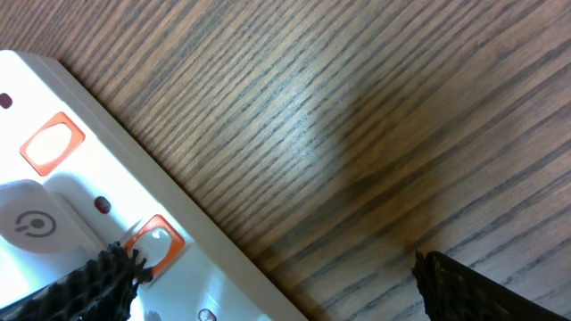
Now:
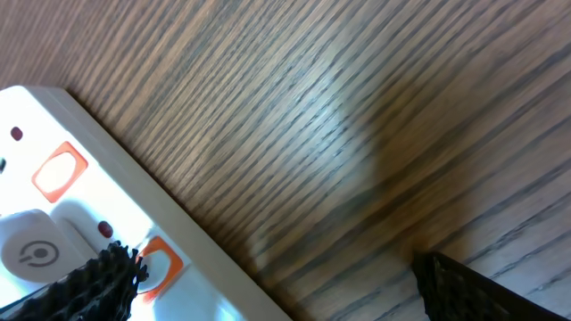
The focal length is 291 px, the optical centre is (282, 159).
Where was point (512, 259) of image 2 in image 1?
[503, 240]
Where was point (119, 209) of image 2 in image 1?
[118, 184]
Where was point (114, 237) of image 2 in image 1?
[112, 215]
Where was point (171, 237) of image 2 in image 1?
[172, 216]
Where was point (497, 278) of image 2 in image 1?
[488, 259]
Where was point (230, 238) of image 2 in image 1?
[230, 220]
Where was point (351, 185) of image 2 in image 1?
[356, 168]
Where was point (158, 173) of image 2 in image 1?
[156, 152]
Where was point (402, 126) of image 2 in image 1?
[409, 112]
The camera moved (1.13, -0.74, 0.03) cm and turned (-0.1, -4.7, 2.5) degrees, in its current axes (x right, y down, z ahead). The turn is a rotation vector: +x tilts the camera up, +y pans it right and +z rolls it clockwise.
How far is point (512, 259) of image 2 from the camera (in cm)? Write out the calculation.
Same point in image 1: (503, 240)
Lens distortion: small
With the camera's turn undone = (503, 240) rotated by (0.1, 4.7, -2.5) degrees = (547, 234)
Parallax in x = 547 - 512 = 35 px
Pixels from centre = 547 - 282 = 265 px
Depth = (focal length × move right - pixels from centre × move ahead) / parallax = (291 × 1.13 - 265 × 0.03) / 35 = (328.83 - 7.95) / 35 = 320.88 / 35 = 9.2 cm
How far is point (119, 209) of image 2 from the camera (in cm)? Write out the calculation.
Same point in image 1: (118, 184)
Lens distortion: small
With the camera's turn undone = (118, 184) rotated by (0.1, 4.7, -2.5) degrees = (149, 189)
Parallax in x = 149 - 119 = 30 px
Pixels from centre = 149 - 282 = -133 px
Depth = (focal length × move right - pixels from centre × move ahead) / parallax = (291 × 1.13 - (-133) × 0.03) / 30 = (328.83 - (-3.99)) / 30 = 332.82 / 30 = 11.1 cm
